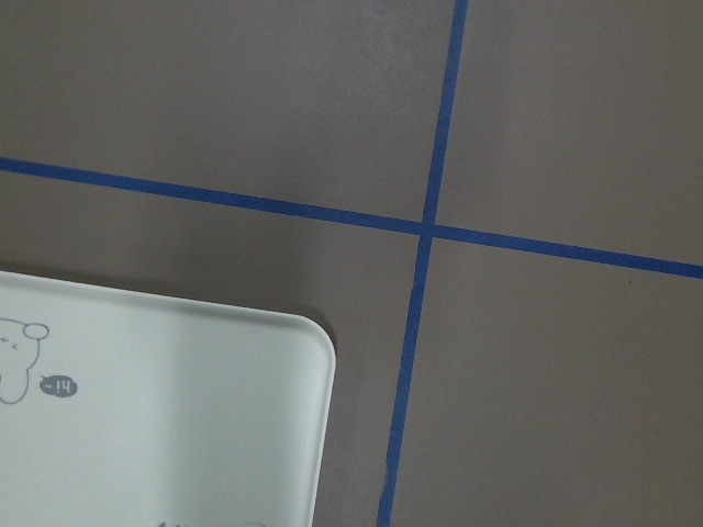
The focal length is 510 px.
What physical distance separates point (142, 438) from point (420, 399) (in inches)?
8.41

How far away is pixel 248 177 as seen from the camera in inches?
15.61

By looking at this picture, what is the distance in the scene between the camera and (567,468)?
394 millimetres

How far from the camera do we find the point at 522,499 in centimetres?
39.2

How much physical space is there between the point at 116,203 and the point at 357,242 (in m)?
0.19

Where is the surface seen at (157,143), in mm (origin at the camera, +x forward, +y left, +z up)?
(395, 151, 92)

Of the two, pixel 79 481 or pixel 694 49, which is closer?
pixel 79 481

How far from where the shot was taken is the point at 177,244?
0.39 meters

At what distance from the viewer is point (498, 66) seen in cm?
40.5

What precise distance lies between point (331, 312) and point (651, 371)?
0.26 m

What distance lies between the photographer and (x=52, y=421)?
0.38m

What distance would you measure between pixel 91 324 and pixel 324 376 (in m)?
0.18

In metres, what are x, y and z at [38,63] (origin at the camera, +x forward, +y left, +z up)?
(0.396, 0.245, 0.156)

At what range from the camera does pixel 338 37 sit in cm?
40.3

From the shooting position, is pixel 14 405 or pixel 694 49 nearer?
pixel 14 405

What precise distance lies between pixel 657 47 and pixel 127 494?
54.5cm

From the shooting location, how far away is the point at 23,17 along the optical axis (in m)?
0.40

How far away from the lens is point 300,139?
399 millimetres

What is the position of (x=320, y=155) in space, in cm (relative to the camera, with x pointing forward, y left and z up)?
(39.9, 2.5, 8.4)

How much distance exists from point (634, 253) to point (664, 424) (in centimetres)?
13.7
